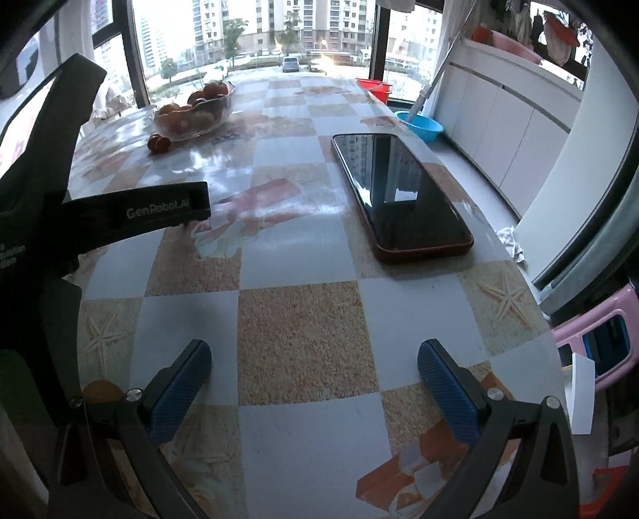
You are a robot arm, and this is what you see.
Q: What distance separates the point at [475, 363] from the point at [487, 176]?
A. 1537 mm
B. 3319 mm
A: A. 1537 mm
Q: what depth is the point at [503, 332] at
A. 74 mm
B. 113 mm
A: B. 113 mm
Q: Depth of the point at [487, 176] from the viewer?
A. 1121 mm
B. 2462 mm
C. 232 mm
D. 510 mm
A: A. 1121 mm
